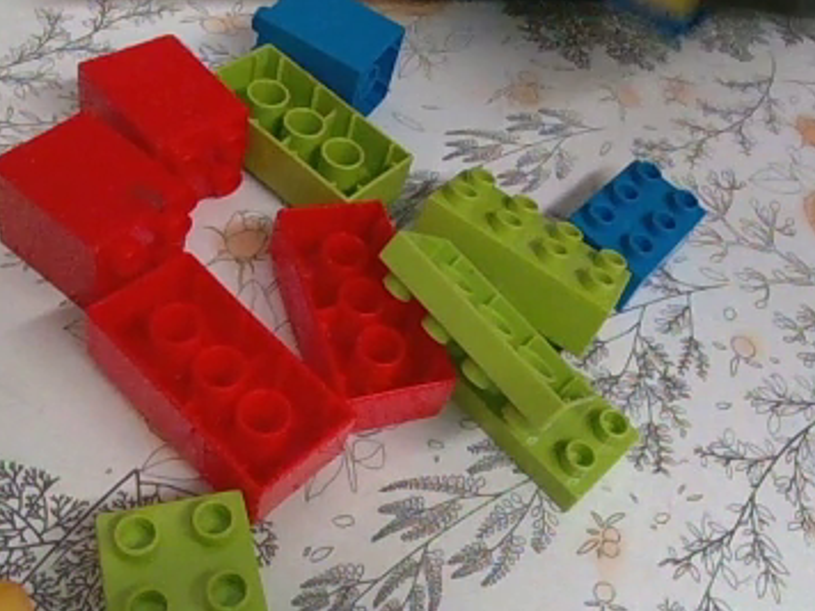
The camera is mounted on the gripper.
Which one's further back, the small blue brick at (330, 33) or the red plastic lego brick at (214, 381)?

The small blue brick

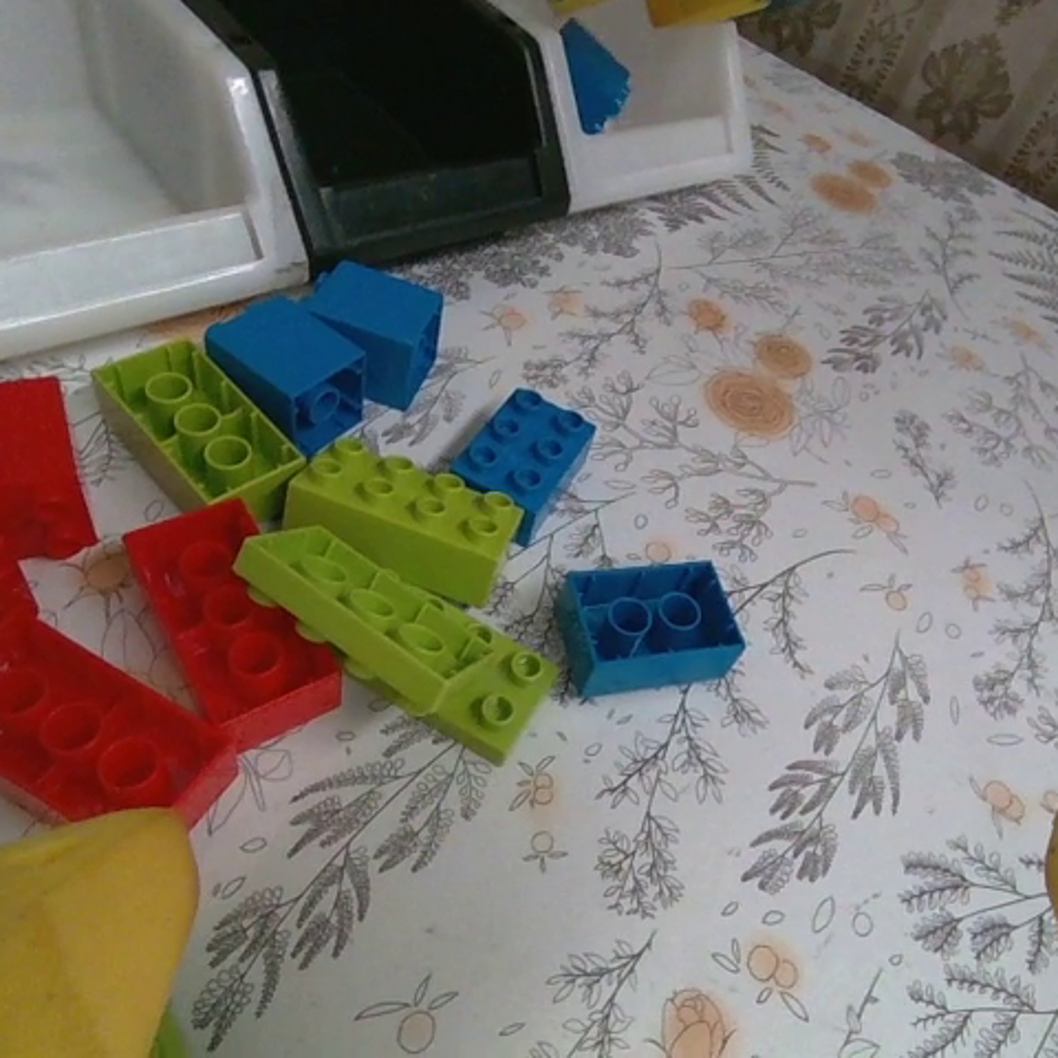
Which one's further back, the floral table cover or the red plastic lego brick at (1, 435)?

The floral table cover

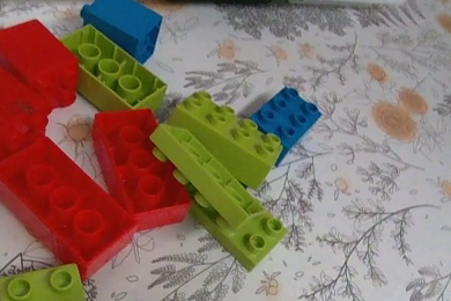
Which one's further back, the blue lego at (122, 19) or the red plastic lego brick at (142, 184)?

The blue lego

